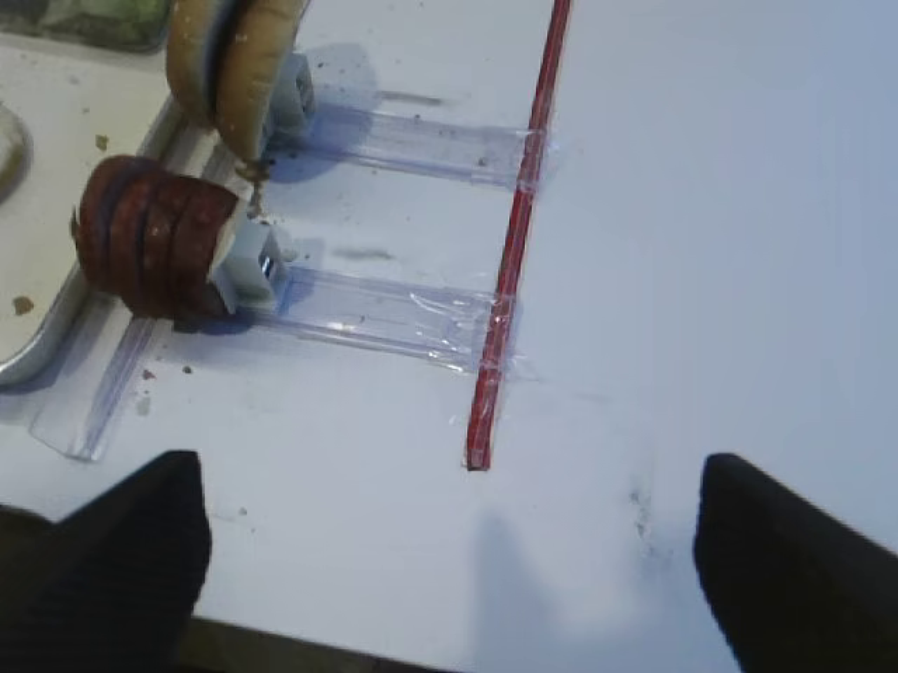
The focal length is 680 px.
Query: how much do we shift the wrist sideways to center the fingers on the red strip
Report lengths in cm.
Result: Right: 1.2cm.
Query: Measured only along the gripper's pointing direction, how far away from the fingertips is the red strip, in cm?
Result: 15.5cm.
